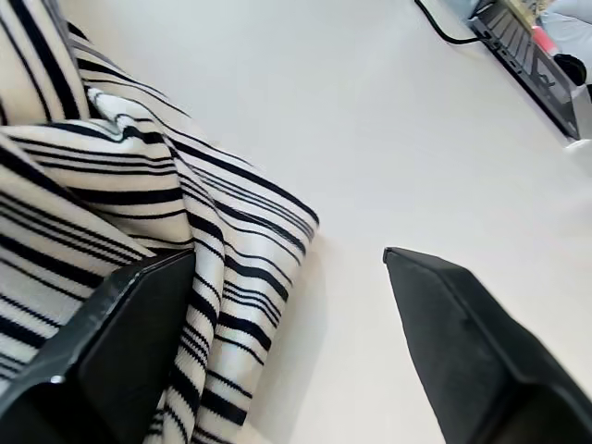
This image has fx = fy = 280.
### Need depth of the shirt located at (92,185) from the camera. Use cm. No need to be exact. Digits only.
7

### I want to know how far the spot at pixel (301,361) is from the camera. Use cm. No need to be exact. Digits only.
12

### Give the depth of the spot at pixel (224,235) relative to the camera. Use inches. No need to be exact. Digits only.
4

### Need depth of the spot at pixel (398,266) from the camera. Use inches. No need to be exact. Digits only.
4

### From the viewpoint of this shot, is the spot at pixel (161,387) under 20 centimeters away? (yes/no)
Yes.

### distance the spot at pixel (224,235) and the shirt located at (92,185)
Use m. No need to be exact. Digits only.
0.04

